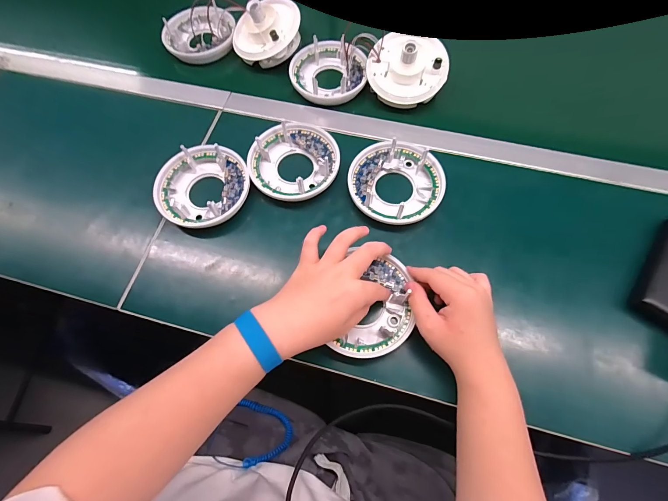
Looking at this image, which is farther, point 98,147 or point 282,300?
point 98,147

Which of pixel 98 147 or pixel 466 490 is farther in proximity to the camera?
pixel 98 147

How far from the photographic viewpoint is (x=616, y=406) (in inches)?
13.94

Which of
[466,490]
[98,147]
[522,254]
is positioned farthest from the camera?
[98,147]

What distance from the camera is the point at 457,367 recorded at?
33.9 cm

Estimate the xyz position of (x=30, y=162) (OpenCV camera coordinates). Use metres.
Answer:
(-0.479, -0.140, 0.514)

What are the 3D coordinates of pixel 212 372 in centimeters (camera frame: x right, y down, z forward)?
(-11.1, 11.2, 29.8)

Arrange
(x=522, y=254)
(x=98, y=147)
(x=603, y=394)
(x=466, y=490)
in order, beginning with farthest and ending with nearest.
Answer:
(x=98, y=147) → (x=522, y=254) → (x=603, y=394) → (x=466, y=490)

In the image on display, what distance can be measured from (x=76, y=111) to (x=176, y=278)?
37.3 centimetres

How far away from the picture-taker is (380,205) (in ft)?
1.50

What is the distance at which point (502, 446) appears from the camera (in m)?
0.30

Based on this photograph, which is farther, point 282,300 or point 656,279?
point 656,279

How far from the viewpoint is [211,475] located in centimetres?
40.3

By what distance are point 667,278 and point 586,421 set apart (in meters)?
0.20

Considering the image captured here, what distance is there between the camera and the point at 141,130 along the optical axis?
52.5 centimetres

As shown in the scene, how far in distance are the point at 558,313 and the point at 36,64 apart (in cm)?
93.0

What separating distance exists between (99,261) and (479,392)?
491mm

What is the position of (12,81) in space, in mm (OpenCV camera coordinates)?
(-552, -289, 557)

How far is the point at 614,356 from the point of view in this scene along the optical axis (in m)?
0.37

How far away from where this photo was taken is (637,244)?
430 millimetres

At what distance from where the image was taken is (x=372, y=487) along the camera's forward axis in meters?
0.46

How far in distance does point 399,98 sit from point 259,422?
539 mm

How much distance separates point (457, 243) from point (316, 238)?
0.20m
